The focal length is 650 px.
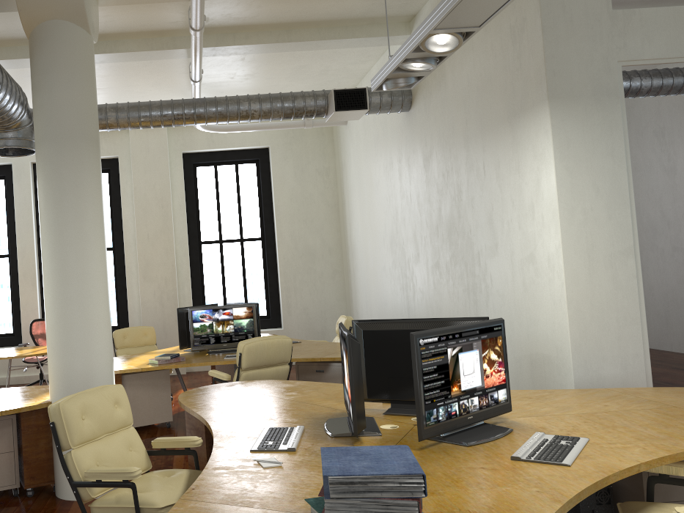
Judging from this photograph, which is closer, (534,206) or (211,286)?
(534,206)

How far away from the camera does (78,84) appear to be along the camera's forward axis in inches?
188

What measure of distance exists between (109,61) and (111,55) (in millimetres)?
200

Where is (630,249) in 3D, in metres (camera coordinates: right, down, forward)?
(2.07, -0.05, 5.35)

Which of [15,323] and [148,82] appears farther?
[15,323]

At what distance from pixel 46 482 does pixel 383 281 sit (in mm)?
5850

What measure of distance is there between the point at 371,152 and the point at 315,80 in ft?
4.43

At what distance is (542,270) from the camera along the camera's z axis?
217 inches

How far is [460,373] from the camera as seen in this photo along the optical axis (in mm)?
3432

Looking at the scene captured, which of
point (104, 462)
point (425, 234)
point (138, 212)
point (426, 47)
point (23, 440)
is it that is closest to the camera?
point (104, 462)

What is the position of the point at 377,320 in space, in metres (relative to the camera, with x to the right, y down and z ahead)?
(0.20, 0.39, 4.13)

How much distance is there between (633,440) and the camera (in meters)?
3.33

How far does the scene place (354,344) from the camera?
3.33 meters

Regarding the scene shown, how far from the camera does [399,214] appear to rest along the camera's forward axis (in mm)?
8751

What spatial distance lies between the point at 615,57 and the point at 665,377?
525 cm

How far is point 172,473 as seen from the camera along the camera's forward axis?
3.61 m

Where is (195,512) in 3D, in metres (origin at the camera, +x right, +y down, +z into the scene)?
(-0.54, 0.96, 2.37)

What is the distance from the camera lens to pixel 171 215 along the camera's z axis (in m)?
11.1

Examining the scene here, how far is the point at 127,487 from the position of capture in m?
3.12

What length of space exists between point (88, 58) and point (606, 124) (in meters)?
3.98

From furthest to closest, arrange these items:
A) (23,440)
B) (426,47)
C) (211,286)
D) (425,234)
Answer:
(211,286)
(425,234)
(23,440)
(426,47)

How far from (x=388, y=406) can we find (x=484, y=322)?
95 centimetres

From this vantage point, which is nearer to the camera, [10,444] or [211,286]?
[10,444]
